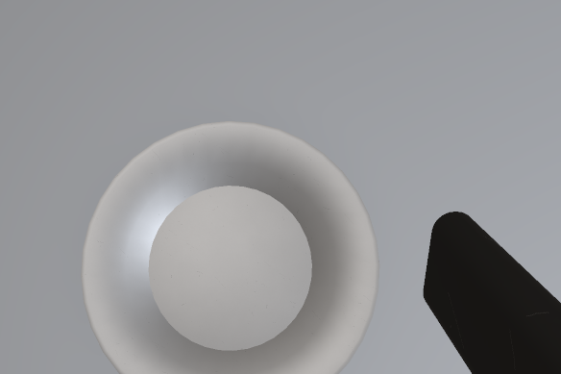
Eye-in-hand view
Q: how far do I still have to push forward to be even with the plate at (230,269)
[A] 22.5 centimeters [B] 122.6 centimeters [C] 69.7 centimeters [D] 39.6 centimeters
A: [A] 22.5 centimeters
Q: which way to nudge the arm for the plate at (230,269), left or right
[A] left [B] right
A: [B] right
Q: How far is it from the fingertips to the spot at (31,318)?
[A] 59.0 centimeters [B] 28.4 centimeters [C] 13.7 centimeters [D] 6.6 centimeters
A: [B] 28.4 centimeters
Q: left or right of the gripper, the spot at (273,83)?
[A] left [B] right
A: [B] right
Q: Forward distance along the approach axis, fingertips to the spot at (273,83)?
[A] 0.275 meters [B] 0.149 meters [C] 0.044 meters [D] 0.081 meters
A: [A] 0.275 meters
